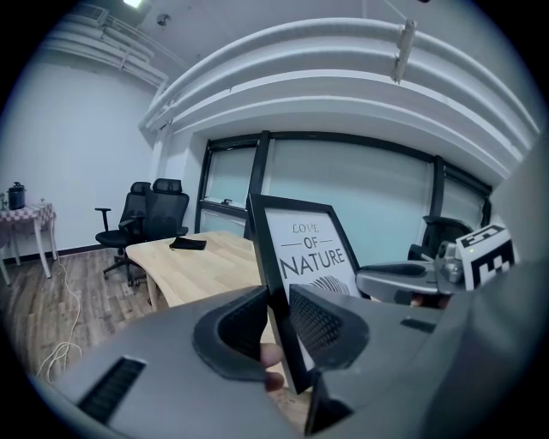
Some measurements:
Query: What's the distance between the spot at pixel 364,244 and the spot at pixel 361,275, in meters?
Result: 1.07
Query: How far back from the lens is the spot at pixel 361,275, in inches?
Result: 6
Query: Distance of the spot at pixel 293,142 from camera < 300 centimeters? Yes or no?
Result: Yes.
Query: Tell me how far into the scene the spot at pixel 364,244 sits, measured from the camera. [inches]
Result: 38
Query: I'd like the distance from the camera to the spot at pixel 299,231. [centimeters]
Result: 15
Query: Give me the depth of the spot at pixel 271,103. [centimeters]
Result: 86
